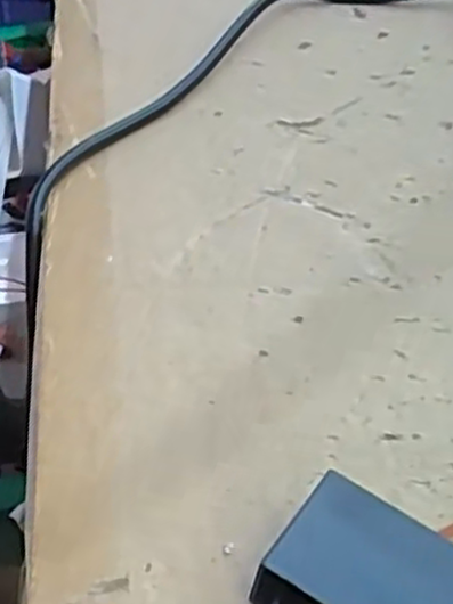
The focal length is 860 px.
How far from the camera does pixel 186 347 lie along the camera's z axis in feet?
0.740

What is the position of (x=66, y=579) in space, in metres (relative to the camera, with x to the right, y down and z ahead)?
(-0.034, 0.059, 0.177)

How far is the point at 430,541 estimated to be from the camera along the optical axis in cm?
17.4

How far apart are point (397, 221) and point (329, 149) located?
1.50 inches

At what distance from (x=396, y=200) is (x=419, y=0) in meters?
0.119

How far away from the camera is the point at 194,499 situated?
0.637ft

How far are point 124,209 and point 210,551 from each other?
0.116m

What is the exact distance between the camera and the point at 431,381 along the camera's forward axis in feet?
0.733

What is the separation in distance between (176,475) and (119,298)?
6.0 centimetres

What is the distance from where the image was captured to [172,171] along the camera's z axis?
0.909ft

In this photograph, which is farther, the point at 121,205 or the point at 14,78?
the point at 14,78

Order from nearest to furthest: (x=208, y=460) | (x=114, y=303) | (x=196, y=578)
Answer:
(x=196, y=578)
(x=208, y=460)
(x=114, y=303)

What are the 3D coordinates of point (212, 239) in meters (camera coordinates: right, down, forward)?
(-0.004, -0.018, 0.255)

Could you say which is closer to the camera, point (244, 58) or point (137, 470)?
point (137, 470)

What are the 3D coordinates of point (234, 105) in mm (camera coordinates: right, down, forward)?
(2, -66, 301)

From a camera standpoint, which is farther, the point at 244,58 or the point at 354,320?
the point at 244,58

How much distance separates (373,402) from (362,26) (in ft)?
0.603

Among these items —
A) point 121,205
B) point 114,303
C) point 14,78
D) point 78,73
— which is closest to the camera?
point 114,303

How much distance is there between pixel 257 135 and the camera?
293 mm

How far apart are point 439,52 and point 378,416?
174mm

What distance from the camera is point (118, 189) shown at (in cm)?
26.9

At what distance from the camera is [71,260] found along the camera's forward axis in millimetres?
245

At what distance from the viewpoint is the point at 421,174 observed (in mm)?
281
